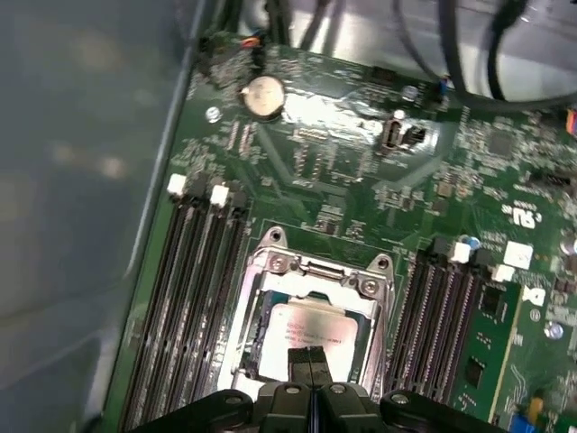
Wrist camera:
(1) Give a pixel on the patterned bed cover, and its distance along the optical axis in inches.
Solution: I can't spot any patterned bed cover.
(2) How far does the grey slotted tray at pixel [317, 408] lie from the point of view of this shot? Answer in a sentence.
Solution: The camera can't see the grey slotted tray from here.
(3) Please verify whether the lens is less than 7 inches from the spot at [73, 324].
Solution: Yes
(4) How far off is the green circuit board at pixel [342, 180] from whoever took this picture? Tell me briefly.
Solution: Depth: 7.2 inches.
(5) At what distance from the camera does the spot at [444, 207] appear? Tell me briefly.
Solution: Looks like 7.1 inches.
